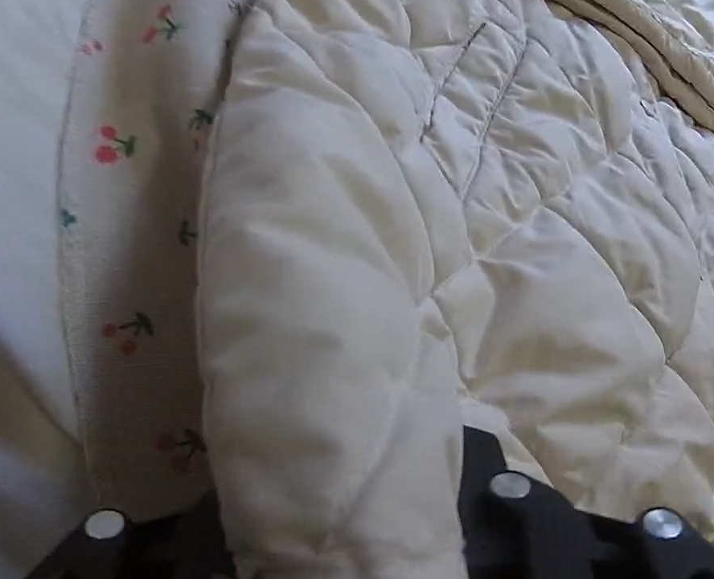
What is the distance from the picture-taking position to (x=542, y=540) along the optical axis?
63mm

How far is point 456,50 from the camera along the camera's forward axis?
0.617ft

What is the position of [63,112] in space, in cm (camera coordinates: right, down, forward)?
(-7.1, -4.1, 9.8)

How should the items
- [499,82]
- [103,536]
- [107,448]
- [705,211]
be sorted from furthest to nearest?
1. [705,211]
2. [499,82]
3. [107,448]
4. [103,536]

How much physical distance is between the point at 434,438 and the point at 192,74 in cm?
11.2

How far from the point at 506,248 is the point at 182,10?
13.5 cm

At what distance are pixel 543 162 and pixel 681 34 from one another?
0.920ft

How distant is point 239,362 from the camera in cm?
7.0

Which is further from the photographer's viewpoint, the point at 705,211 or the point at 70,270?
the point at 705,211

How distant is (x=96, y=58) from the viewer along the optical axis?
10.8 centimetres

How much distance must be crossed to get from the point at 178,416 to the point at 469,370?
3.59 inches

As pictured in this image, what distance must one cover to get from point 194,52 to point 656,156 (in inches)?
9.75

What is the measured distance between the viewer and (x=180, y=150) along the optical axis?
0.387ft

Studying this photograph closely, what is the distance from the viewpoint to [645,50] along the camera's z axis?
0.30 metres

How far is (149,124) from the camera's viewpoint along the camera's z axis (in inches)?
4.51

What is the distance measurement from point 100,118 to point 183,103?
2.4 cm

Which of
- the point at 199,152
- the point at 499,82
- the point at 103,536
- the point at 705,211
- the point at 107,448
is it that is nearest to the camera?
the point at 103,536

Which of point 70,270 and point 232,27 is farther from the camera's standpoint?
point 232,27

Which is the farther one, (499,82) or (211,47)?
(499,82)

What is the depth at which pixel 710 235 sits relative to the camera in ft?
0.81

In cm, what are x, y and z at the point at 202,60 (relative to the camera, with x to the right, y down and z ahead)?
(-4.4, -6.4, 12.4)

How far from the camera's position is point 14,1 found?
8.9cm

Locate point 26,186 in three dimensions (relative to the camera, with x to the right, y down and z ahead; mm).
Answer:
(-71, -21, 88)
